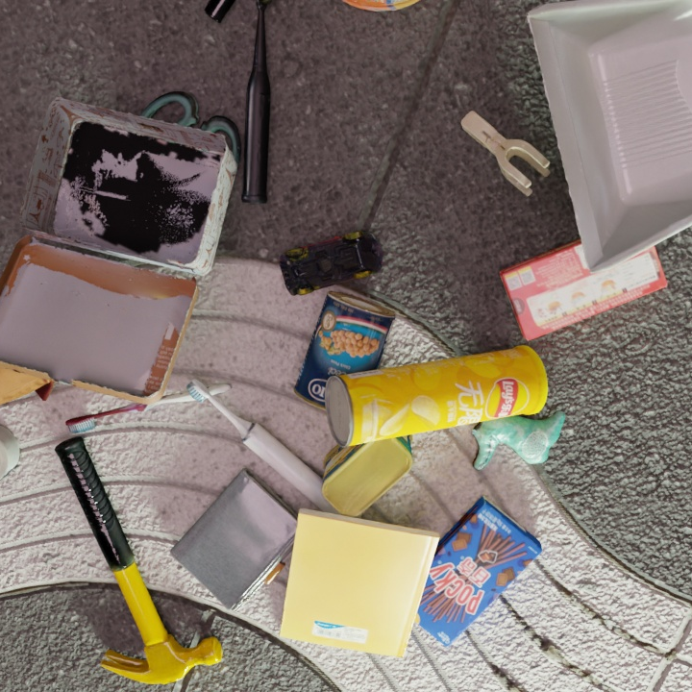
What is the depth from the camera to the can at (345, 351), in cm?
89.9
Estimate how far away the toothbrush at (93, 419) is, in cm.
95.0
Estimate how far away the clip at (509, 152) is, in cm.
85.9
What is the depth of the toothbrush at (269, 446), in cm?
94.1
